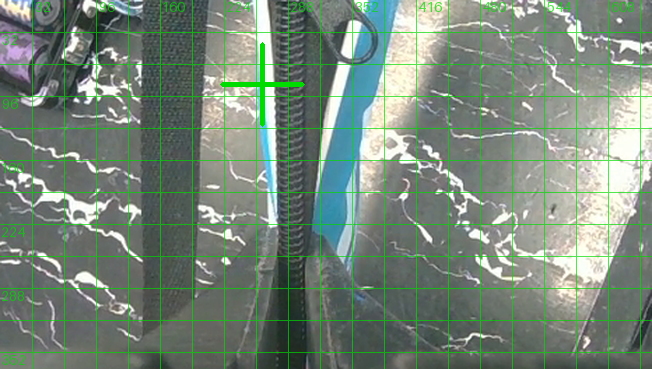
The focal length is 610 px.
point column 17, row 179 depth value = 0.516 meters
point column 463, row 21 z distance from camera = 0.453 meters
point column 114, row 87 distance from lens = 0.503 meters
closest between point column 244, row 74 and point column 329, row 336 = Point column 329, row 336
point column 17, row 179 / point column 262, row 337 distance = 0.505 meters
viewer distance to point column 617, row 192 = 0.428 meters
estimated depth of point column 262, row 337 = 0.084 meters
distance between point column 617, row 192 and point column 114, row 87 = 0.398 meters
